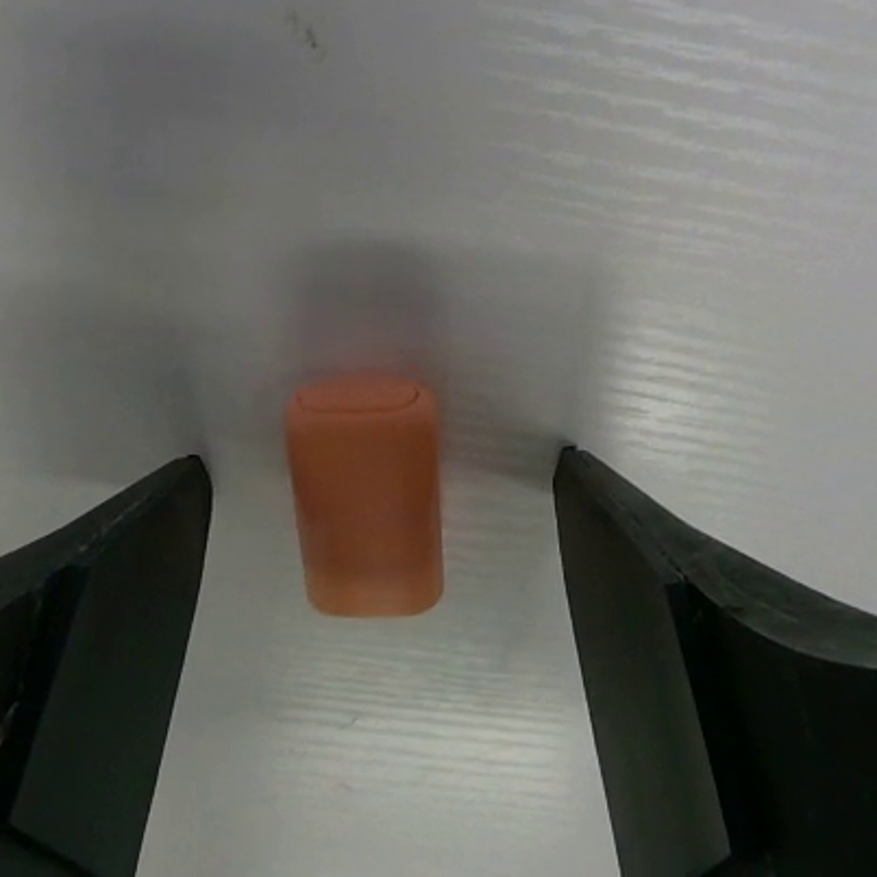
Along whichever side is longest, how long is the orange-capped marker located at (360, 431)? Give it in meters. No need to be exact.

Tip to tip, the orange-capped marker located at (360, 431) measures about 0.04 meters.

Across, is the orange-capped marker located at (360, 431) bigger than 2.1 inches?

no

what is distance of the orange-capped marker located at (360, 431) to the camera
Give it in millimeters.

The camera sees the orange-capped marker located at (360, 431) at a depth of 139 millimeters.

